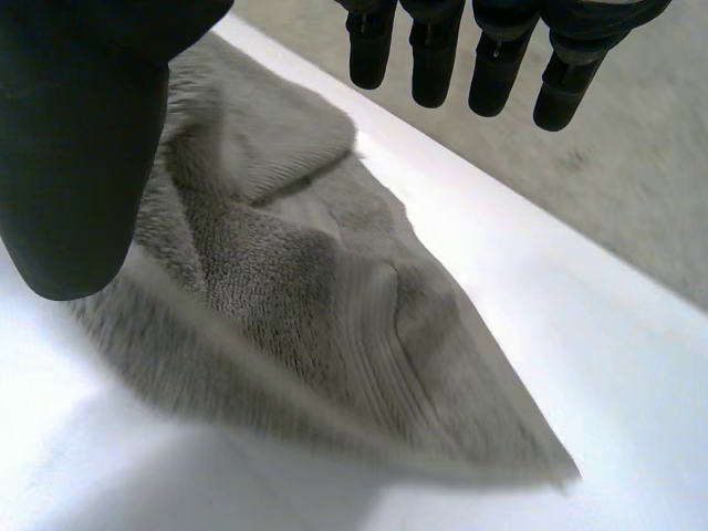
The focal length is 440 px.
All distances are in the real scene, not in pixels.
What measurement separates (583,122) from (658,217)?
14.5 cm

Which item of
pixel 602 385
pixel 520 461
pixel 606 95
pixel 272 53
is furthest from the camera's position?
pixel 272 53

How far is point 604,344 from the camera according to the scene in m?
0.34

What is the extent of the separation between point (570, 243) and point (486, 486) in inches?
16.61

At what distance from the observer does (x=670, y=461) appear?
0.827 feet

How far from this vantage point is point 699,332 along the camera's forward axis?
0.48 metres

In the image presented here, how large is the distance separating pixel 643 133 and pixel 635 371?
12.50 inches

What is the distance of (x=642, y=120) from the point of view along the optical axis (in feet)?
1.64

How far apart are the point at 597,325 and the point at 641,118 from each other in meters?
0.29

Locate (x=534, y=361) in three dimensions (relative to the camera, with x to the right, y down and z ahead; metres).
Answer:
(0.115, 0.062, 0.271)

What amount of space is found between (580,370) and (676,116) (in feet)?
1.22

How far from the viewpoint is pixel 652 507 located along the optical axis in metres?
0.21

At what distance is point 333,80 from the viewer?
2.162 feet

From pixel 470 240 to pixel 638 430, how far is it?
183 millimetres

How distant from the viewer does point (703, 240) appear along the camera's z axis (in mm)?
497

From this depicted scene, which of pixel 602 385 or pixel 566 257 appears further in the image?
pixel 566 257

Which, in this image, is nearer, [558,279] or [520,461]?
[520,461]

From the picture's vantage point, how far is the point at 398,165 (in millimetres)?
451

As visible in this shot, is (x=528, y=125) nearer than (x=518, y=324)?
No

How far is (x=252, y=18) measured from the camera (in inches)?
29.84

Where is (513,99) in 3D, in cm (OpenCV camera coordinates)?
(21.4, -21.3, 56.7)

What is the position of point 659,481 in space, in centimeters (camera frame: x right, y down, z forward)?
(16.7, 11.8, 23.2)

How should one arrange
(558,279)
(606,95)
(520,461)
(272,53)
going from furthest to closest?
(272,53) → (606,95) → (558,279) → (520,461)
